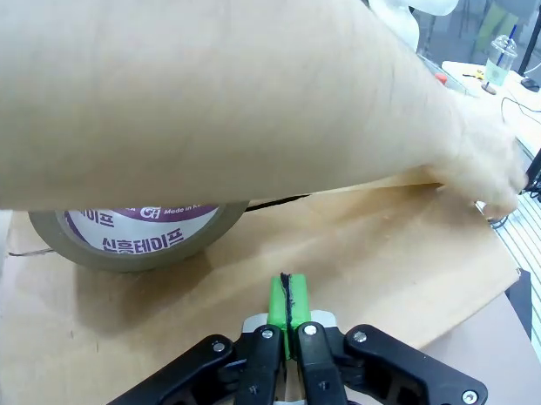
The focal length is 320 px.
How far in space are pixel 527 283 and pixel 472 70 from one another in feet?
2.57

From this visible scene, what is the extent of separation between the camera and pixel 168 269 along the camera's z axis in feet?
0.56

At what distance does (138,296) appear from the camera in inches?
6.09

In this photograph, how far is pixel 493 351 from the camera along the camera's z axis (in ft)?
0.76

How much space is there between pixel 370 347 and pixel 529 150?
858 mm

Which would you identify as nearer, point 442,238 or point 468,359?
point 442,238

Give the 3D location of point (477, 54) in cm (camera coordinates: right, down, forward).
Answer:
(222.2, -158.5, 259.1)

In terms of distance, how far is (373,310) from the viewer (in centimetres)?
15.4

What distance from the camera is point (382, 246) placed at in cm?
18.2

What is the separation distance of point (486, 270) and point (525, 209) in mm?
577

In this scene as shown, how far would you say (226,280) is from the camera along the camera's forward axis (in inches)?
6.47

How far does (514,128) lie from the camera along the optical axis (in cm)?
65.8

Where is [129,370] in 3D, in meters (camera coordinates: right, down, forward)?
(-0.069, 0.082, 0.128)

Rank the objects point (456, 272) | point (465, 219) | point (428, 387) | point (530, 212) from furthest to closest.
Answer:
point (530, 212)
point (465, 219)
point (456, 272)
point (428, 387)

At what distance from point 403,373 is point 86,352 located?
14.6 cm

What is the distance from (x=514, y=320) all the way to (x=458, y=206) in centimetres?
17.5

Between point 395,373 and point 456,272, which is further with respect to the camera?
point 456,272

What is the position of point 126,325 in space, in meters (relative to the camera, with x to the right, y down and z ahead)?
(-0.074, 0.063, 0.143)

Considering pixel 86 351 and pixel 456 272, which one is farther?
pixel 456 272

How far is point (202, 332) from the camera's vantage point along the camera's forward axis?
5.69 inches

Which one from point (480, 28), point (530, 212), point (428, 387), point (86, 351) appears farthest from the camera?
point (480, 28)

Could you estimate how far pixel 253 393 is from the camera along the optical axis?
7.4 centimetres

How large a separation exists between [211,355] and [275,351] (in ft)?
0.07
